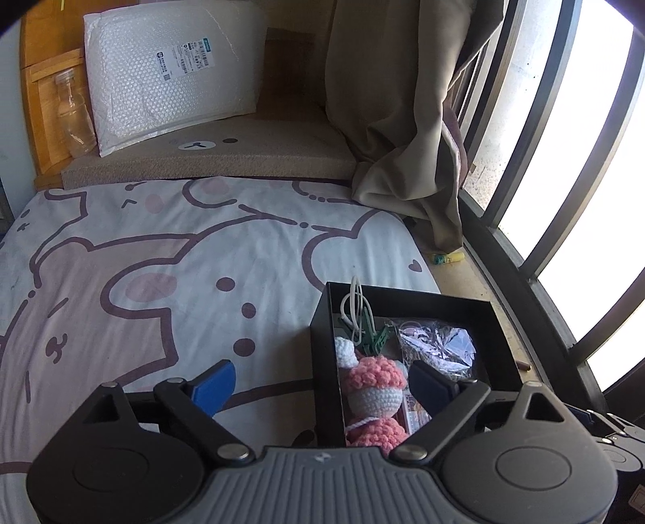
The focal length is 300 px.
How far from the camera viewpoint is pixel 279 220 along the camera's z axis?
41.7cm

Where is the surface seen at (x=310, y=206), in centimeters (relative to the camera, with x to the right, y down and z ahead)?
(-1.6, -13.5, 45.4)

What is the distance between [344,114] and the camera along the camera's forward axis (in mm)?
569

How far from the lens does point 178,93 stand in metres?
0.453

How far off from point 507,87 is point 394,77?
0.211m

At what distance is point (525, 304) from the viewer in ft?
1.186

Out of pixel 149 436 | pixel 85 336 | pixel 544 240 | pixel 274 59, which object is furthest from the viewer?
pixel 274 59

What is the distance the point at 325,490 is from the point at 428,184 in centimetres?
48.0

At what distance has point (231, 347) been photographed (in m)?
0.276

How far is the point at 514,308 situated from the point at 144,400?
463 mm

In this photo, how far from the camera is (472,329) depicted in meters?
0.323

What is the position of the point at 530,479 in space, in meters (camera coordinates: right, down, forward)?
(0.044, 0.039, 0.042)

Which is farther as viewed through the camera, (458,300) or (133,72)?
(133,72)

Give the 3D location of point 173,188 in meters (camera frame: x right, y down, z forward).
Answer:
(-0.237, -0.169, 0.421)

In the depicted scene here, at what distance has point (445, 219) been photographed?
497 millimetres

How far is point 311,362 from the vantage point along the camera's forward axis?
28.3cm

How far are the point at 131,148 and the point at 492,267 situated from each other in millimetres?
670

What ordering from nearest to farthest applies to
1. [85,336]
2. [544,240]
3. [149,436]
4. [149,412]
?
[149,436]
[149,412]
[85,336]
[544,240]

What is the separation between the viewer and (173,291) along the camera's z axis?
0.302 metres

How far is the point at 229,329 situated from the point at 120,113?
1.548 ft

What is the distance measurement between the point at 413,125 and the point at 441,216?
17.2 centimetres

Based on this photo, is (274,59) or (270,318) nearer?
(270,318)

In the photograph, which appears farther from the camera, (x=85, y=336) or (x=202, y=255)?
(x=202, y=255)
